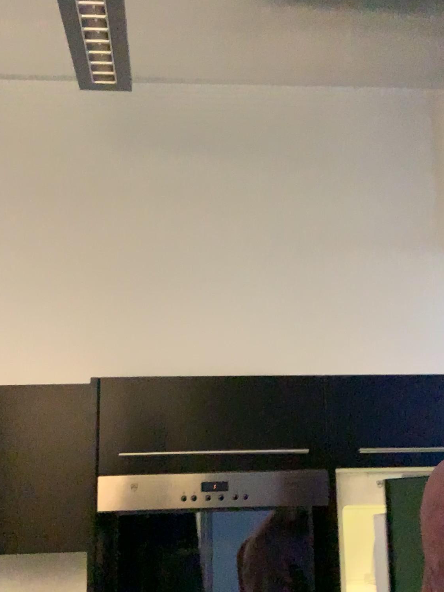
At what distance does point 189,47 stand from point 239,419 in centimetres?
147

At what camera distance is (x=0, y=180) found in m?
2.19

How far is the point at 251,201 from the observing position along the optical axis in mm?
2262

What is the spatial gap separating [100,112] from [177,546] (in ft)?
6.87

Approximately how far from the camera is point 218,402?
152 cm

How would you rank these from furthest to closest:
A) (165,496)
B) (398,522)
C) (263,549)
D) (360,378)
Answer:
(263,549), (360,378), (165,496), (398,522)

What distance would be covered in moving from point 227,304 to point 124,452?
82 centimetres

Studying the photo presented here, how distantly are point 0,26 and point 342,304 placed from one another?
1563 mm

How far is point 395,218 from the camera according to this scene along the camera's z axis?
2.30 meters

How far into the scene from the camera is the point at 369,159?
2330 mm

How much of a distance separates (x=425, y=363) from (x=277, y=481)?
36.3 inches

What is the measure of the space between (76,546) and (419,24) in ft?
7.17

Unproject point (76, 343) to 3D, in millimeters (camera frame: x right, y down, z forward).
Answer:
(-484, 157, 2102)

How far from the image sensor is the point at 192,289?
2.18m

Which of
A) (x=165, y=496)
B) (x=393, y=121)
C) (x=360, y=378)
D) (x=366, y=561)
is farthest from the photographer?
(x=393, y=121)

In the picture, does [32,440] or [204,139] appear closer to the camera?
[32,440]

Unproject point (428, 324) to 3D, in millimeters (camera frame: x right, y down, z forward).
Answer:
(730, 103, 2225)

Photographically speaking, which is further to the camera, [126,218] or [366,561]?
[126,218]

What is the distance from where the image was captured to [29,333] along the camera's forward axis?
2094 millimetres

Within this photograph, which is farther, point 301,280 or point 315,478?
point 301,280

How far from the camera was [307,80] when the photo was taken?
7.74 feet

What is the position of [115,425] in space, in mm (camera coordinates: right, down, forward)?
(-253, 307, 1485)

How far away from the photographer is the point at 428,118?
2.38 m
